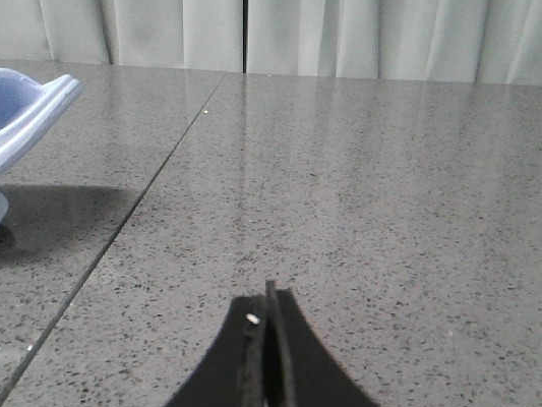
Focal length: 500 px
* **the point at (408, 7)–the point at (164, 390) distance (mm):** 627
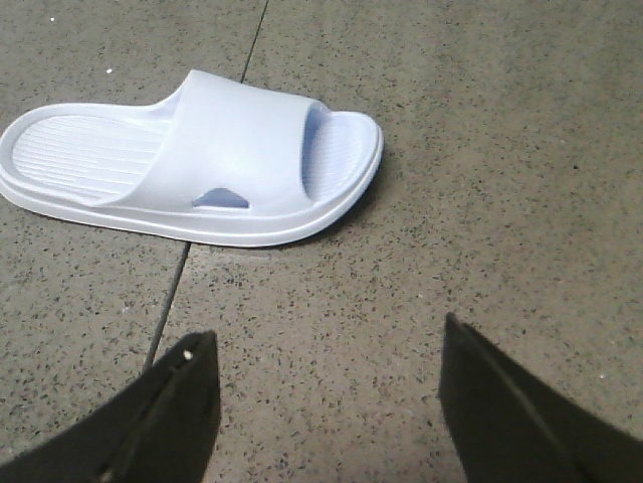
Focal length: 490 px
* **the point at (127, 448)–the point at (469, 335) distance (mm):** 69
